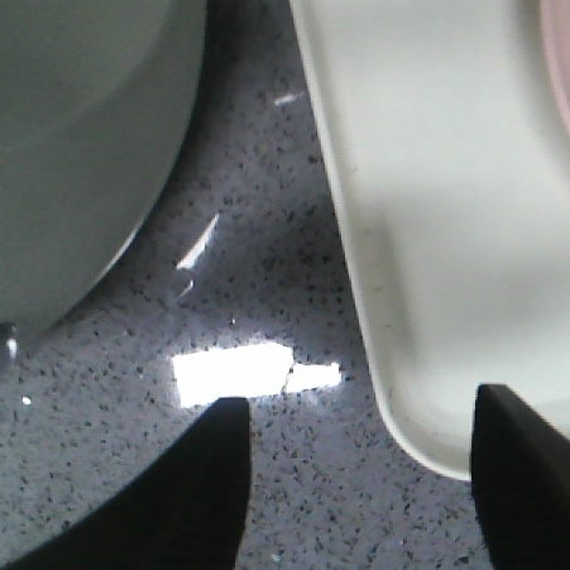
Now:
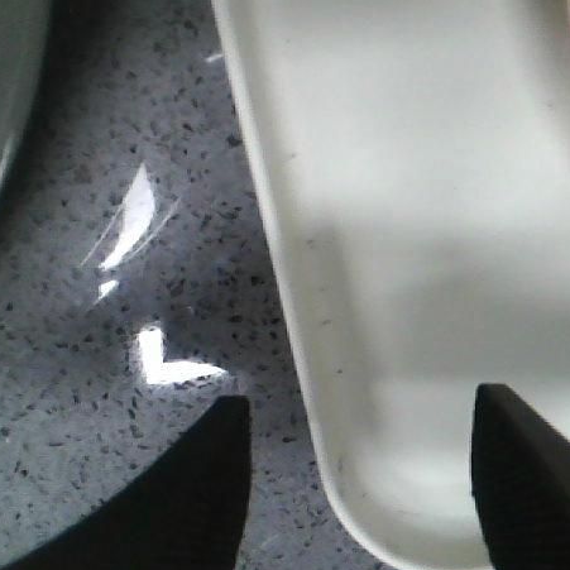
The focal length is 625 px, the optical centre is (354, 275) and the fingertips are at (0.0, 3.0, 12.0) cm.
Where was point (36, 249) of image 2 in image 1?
[169, 236]
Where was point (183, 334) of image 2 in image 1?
[273, 298]
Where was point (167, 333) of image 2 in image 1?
[261, 297]
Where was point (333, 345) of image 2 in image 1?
[383, 306]
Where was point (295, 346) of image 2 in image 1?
[358, 305]
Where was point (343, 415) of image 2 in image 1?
[392, 358]
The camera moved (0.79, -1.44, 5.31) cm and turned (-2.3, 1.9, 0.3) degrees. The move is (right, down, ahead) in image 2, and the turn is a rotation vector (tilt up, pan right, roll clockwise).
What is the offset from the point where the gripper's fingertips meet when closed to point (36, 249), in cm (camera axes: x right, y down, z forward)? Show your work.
In image 1: (169, 236)
Lens distortion: small
Without the rotation = (169, 236) rotated by (2.3, -1.9, -0.3) degrees = (145, 211)
Disparity in x = 145 − 36 = 109 px
Pixels from centre = 145 − 354 = -209 px
Depth = (focal length × move right − pixels from centre × move ahead) ÷ disparity = (625 × 0.79 − (-209) × 5.31) ÷ 109 = (493.75 − (-1109.79)) ÷ 109 = 1603.54 ÷ 109 = 14.7 cm
Right of the camera = (x − centre x) × depth ÷ focal length = (36 − 354) × 14.7 ÷ 625 = -7.5 cm
Down from the camera = (y − centre y) × depth ÷ focal length = (249 − 275) × 14.7 ÷ 625 = -0.6 cm
Offset = (right, down, depth) − fingertips = (-7.5, -0.6, 14.7) − (0.0, 3.0, 12.0) = (-7.5, -3.6, 2.7) cm
Between the fingers? no
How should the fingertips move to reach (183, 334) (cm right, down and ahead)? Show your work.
In image 1: (273, 298)
Lens distortion: small
Without the rotation = (273, 298) rotated by (2.3, -1.9, -0.3) degrees = (252, 273)
Disparity in x = 252 − 183 = 69 px
Pixels from centre = 252 − 354 = -102 px
Depth = (focal length × move right − pixels from centre × move ahead) ÷ disparity = (625 × 0.79 − (-102) × 5.31) ÷ 69 = (493.75 − (-541.62)) ÷ 69 = 1035.37 ÷ 69 = 15.0 cm
Right of the camera = (x − centre x) × depth ÷ focal length = (183 − 354) × 15.0 ÷ 625 = -4.1 cm
Down from the camera = (y − centre y) × depth ÷ focal length = (334 − 275) × 15.0 ÷ 625 = 1.4 cm
Offset = (right, down, depth) − fingertips = (-4.1, 1.4, 15.0) − (0.0, 3.0, 12.0) = (-4.1, -1.6, 3.0) cm
Between the fingers? no
